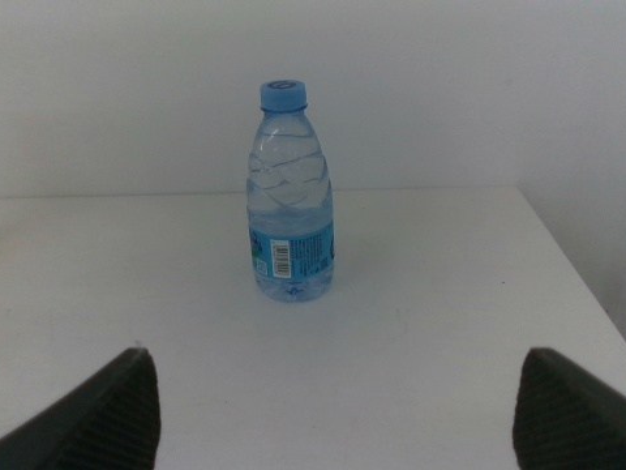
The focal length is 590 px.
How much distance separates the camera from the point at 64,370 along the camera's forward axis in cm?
40.0

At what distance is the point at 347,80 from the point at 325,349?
0.306m

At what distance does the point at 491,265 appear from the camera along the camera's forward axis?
514mm

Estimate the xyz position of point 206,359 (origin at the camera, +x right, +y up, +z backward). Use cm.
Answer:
(-7.4, -8.6, -40.9)

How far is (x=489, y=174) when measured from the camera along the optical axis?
66.1cm

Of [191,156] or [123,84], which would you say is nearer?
[123,84]

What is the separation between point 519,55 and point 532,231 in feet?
0.582

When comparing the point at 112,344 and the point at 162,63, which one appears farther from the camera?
the point at 162,63

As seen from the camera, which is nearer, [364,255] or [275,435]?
[275,435]

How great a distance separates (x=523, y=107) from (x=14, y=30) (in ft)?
1.702

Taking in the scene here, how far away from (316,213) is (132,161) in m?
0.306

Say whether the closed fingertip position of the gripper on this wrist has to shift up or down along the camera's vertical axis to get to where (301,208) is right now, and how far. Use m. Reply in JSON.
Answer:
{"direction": "up", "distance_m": 0.051}

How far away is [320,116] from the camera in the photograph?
2.056 feet

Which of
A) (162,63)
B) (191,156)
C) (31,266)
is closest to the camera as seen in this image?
(31,266)

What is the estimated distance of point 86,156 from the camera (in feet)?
2.124

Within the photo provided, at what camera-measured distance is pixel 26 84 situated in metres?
0.607

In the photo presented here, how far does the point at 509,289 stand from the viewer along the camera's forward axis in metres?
0.483

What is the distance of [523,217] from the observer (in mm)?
599

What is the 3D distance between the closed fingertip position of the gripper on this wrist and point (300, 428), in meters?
0.250

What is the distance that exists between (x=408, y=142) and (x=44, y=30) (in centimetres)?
38.6

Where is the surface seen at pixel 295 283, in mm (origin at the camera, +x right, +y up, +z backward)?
(-13, -37, -444)

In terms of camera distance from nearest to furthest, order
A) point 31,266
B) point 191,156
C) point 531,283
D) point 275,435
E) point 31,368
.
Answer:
point 275,435 → point 31,368 → point 531,283 → point 31,266 → point 191,156

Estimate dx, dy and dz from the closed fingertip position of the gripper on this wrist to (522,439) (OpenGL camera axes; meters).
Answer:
(0.035, -0.008, 0.003)

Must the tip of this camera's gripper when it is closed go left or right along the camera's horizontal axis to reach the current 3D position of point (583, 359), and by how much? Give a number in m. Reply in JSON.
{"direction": "right", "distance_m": 0.178}

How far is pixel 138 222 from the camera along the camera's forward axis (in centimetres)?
60.0

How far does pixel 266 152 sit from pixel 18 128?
36.3cm

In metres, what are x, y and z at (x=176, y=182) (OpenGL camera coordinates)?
(-0.154, 0.060, -0.665)
